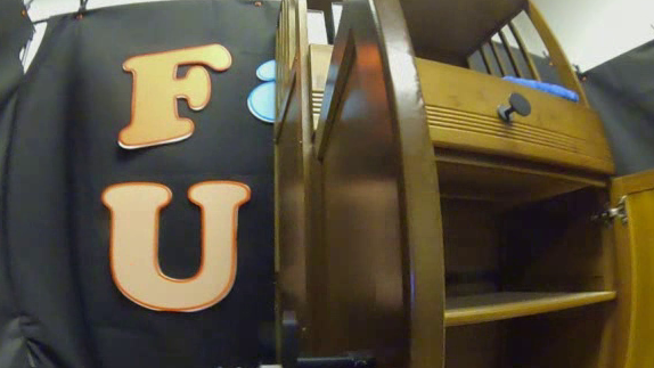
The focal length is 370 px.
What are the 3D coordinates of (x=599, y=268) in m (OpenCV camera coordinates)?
(0.499, 0.141, 0.508)

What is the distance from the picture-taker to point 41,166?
24.02 inches

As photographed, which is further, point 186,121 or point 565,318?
point 186,121

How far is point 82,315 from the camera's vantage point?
0.588 m

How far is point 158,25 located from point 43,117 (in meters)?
0.404

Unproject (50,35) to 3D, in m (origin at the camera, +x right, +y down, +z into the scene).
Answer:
(-0.725, -0.516, 0.717)

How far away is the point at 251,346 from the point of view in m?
0.651

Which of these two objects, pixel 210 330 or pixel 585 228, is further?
pixel 210 330

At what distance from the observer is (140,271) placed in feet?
2.095

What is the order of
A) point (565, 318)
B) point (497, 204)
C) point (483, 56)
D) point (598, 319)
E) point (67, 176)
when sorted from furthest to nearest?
point (483, 56)
point (497, 204)
point (67, 176)
point (565, 318)
point (598, 319)

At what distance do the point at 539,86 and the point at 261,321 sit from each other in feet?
2.442

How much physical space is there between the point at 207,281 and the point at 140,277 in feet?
0.464

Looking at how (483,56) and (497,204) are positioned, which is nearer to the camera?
(497,204)

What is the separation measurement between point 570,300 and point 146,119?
0.883 meters

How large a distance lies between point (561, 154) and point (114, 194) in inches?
32.19

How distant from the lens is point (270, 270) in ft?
2.264

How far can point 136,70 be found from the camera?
2.478 ft

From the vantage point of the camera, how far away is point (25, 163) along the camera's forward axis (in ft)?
1.928

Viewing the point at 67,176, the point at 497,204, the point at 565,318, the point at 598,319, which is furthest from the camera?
the point at 497,204

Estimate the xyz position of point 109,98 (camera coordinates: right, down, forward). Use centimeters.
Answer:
(-48.6, -24.6, 71.7)

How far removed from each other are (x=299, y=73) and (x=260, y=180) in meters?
0.344

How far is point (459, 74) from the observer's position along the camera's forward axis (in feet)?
1.594

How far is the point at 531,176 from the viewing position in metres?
0.490
